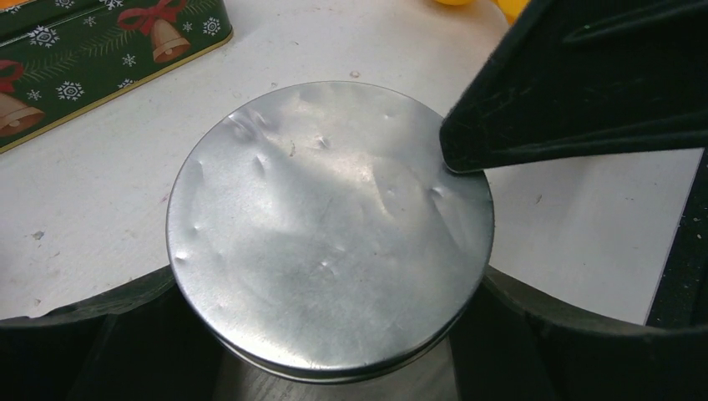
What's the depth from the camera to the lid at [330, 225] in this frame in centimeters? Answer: ~8.6 cm
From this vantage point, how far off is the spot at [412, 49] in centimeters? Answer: ~21.5 cm
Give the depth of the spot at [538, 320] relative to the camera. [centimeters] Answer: ~6.8 cm
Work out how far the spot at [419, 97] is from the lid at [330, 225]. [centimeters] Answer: ~13.4 cm
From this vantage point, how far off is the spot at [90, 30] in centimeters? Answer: ~16.8 cm
